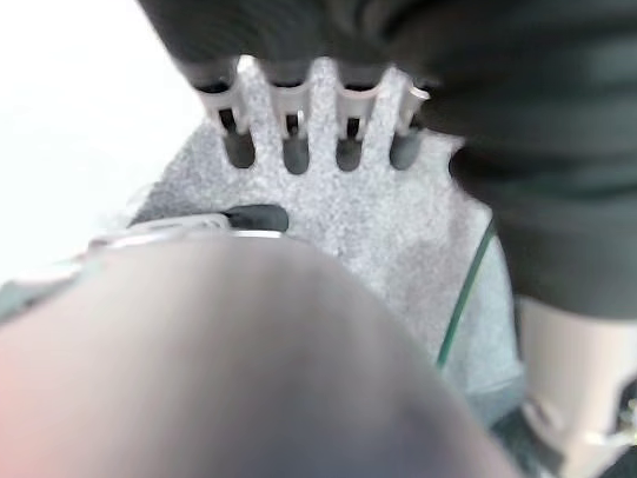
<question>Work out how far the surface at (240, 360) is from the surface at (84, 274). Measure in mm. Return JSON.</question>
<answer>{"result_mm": 91}</answer>
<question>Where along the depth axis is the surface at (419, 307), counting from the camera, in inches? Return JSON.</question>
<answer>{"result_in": 29.5}</answer>
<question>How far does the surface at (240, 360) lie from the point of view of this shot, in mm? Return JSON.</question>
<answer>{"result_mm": 128}</answer>
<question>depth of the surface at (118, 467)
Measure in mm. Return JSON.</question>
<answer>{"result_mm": 90}</answer>
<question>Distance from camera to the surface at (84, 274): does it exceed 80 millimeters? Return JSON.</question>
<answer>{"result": true}</answer>
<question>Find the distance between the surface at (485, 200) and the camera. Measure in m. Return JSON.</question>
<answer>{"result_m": 0.066}</answer>
